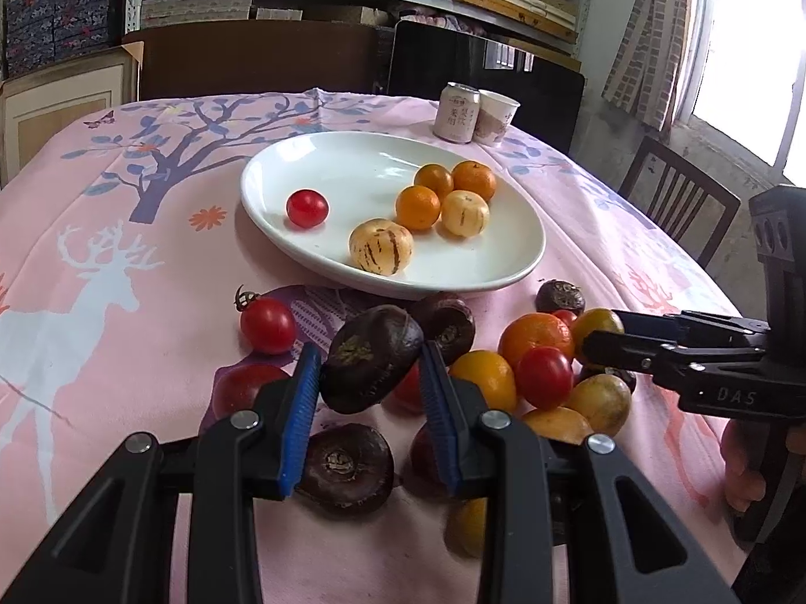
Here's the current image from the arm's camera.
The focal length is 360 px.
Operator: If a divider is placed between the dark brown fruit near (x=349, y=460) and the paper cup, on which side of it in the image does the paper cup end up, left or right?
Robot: right
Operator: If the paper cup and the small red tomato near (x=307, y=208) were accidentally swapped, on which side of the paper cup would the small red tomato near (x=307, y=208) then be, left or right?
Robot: right
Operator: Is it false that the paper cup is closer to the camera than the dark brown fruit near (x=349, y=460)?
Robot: yes
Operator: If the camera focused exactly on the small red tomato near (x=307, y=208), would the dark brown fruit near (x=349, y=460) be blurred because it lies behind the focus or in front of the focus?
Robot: in front of the focus
